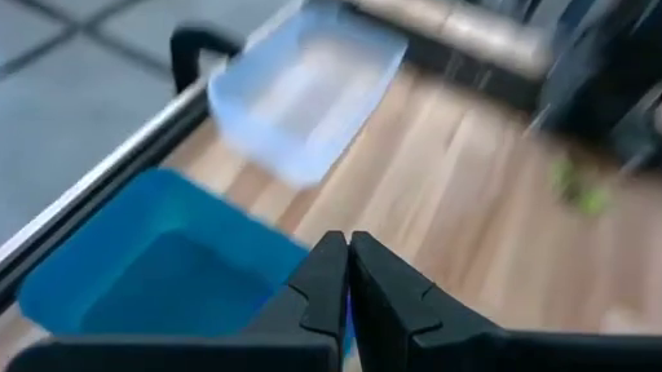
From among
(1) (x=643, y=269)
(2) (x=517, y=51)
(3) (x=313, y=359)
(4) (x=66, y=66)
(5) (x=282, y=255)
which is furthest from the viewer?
(4) (x=66, y=66)

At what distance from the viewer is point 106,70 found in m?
1.68

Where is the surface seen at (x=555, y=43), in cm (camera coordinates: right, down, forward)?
(30.7, -19.6, 58.3)

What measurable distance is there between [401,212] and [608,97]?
26.6 centimetres

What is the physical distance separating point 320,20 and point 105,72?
1.53 metres

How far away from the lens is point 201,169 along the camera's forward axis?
38.0 cm

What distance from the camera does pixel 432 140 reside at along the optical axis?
459 millimetres

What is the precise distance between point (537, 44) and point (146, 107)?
1407 mm

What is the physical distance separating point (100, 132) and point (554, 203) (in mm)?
1502

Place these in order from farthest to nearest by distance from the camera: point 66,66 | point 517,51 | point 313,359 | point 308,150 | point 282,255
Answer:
point 66,66 → point 517,51 → point 308,150 → point 282,255 → point 313,359

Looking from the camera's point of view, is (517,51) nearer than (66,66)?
Yes

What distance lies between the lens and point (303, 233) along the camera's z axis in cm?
36.1

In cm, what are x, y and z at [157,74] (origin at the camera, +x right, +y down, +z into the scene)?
(-72.8, -46.7, 170.9)

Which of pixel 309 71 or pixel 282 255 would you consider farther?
pixel 309 71

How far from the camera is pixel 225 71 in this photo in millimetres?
377

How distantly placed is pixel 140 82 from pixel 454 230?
63.94 inches

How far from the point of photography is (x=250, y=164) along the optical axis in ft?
1.29

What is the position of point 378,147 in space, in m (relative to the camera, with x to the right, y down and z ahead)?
(0.048, -0.040, 0.438)

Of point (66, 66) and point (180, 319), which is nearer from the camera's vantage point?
point (180, 319)

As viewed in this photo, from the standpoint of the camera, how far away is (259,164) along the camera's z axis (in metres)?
0.39

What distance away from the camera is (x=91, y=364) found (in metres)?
0.03

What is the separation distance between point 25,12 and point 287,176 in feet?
6.98

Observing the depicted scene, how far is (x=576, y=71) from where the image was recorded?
1.580 feet
